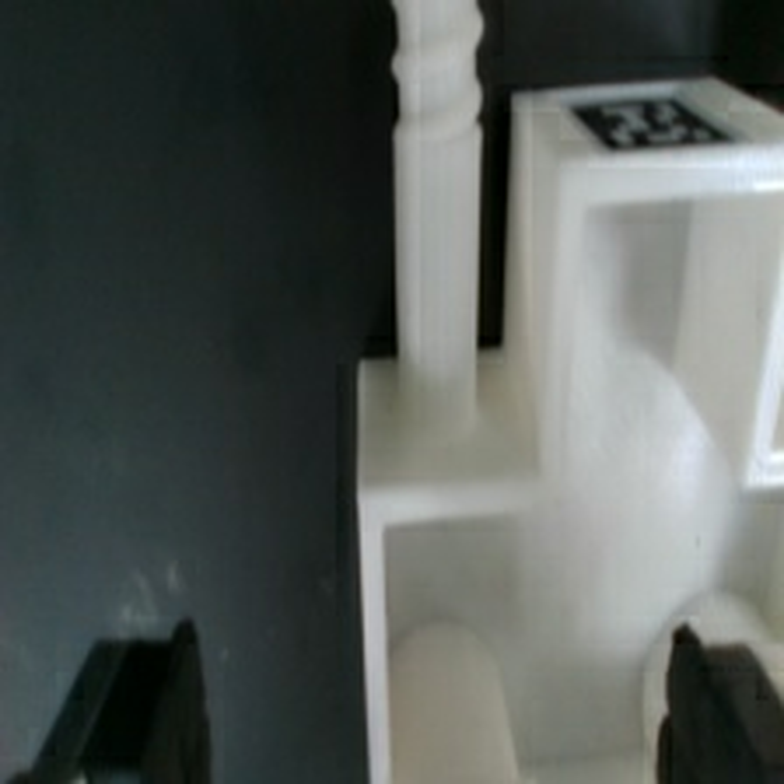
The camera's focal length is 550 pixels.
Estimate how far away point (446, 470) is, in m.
0.09
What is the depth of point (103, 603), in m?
0.13
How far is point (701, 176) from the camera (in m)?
0.08
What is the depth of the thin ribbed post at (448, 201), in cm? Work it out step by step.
Actual size ~ 1.3 cm
Edge pixels: (397, 201), (477, 201)
Size in pixels = 477 - 397 = 80 px
Depth = focal length * actual size / size in pixels = 550 * 1.3 / 80 = 8.9 cm
